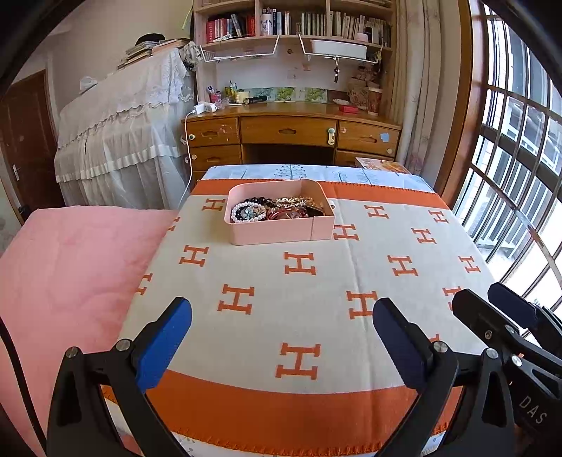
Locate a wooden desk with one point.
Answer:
(292, 130)

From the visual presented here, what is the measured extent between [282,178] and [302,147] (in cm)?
77.9

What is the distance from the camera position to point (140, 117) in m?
0.922

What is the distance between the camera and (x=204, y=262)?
33.1 centimetres

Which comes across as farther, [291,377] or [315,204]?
[315,204]

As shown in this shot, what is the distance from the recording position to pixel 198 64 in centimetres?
91.9

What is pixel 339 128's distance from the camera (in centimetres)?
94.0

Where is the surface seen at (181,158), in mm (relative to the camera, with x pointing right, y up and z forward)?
(-620, 508, 1197)

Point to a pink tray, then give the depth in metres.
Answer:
(278, 234), 0.349 metres

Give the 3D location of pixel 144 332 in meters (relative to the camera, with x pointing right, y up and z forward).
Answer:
(-0.059, -0.041, 0.074)

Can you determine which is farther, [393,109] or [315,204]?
[393,109]

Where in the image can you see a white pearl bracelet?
(246, 214)

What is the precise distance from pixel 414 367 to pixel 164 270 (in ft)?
1.158

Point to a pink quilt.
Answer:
(70,274)

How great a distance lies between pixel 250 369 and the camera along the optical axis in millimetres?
211

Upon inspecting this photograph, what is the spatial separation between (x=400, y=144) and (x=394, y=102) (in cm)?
26.4

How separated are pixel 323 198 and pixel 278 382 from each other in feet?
1.007

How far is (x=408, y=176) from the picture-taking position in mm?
563

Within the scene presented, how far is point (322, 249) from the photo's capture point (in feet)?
1.138

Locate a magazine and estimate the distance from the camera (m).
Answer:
(383, 163), 0.868 m

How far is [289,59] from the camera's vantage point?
1.103 m

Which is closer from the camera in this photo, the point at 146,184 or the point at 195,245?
the point at 195,245

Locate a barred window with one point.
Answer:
(520, 158)
